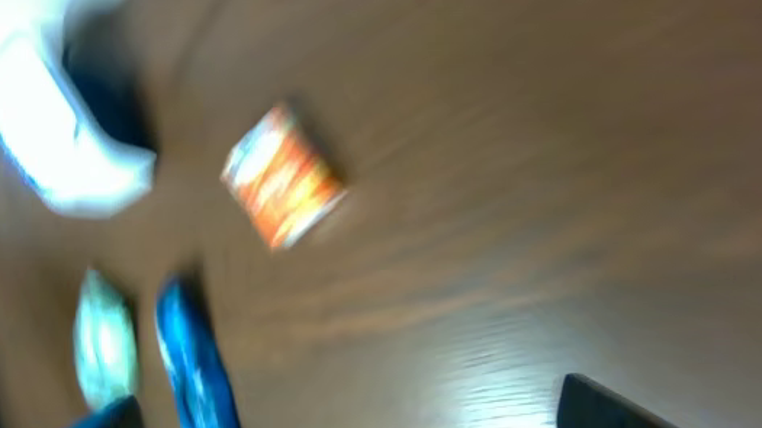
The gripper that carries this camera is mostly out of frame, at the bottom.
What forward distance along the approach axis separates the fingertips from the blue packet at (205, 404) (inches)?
Around 9.6 in forward.
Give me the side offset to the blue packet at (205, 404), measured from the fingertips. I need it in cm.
My estimate is 11.7 cm to the left.
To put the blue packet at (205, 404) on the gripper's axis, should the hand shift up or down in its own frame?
Go down.
